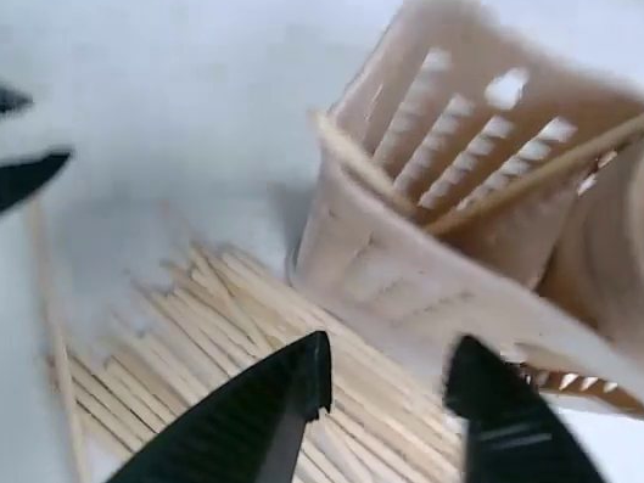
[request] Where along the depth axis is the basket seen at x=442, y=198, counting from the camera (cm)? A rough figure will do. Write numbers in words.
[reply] twenty-nine centimetres
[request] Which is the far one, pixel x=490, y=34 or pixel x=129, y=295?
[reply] pixel x=129, y=295
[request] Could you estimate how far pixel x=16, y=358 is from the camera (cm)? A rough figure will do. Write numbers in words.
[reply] twenty-seven centimetres
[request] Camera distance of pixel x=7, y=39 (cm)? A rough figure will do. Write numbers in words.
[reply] thirty-one centimetres
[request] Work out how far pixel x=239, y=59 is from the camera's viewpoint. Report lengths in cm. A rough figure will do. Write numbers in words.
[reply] thirty-three centimetres
